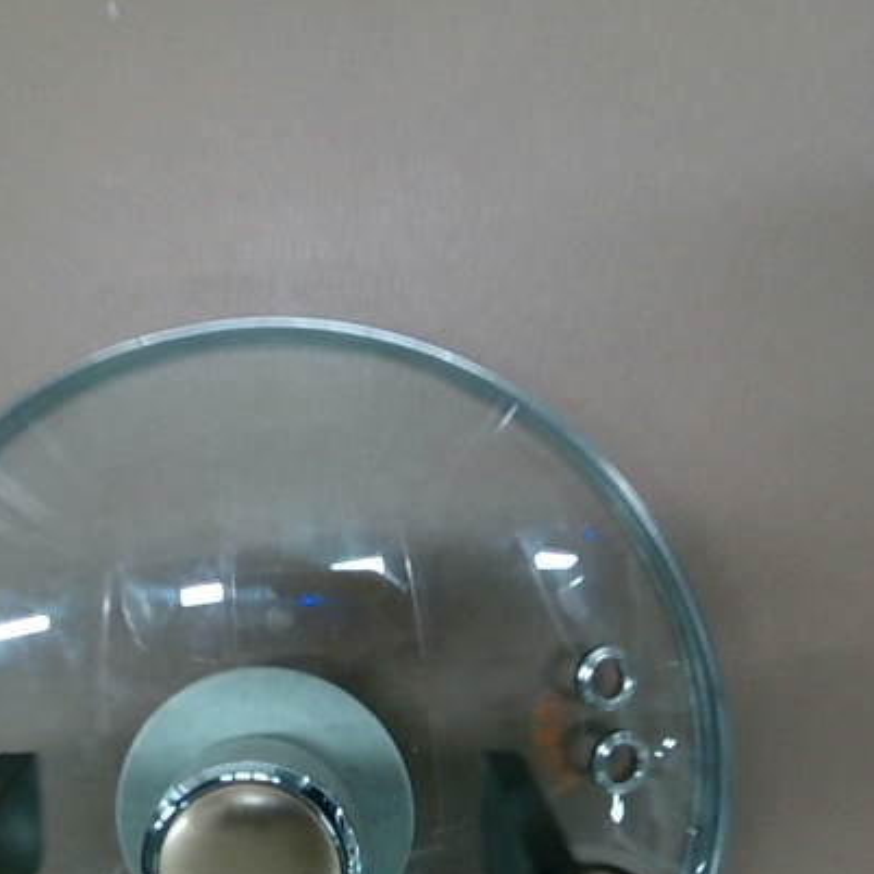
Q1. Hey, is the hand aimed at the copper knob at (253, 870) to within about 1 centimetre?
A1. no

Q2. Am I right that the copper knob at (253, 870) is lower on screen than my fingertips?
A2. yes

